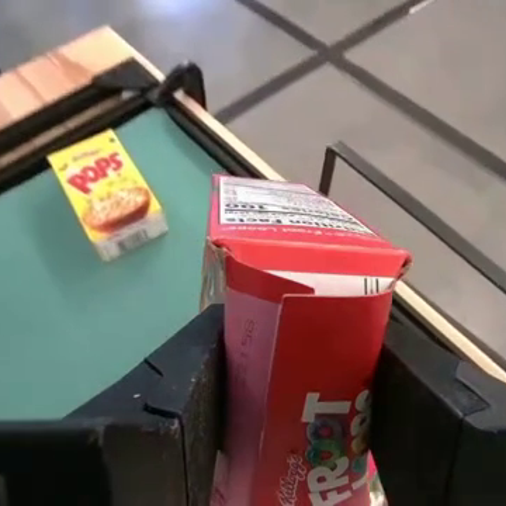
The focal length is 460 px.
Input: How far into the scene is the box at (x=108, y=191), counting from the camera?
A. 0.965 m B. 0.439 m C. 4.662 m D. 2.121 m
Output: B.
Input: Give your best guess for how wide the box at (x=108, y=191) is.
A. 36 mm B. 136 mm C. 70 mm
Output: C.
